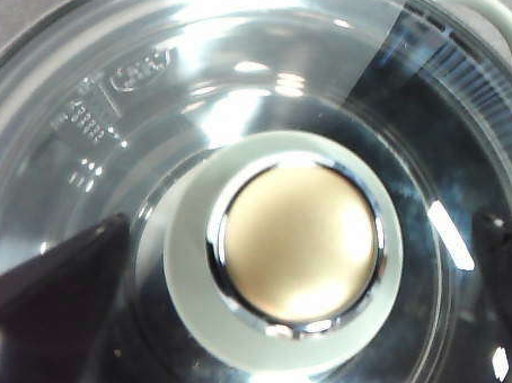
| the side handle at 504,17 offset from fingertips | 0.091 m to the right, 0.034 m up, 0.130 m forward. |
| wrist cam up-down from the gripper axis to the lid at 271,34 | 0.030 m up. |
| the lid at 271,34 offset left or right of the gripper | 0.014 m to the left. |
| axial distance tip to the lid at 271,34 | 0.116 m. |
| the knob at 297,246 left-right offset from the fingertips | 0.002 m to the left. |
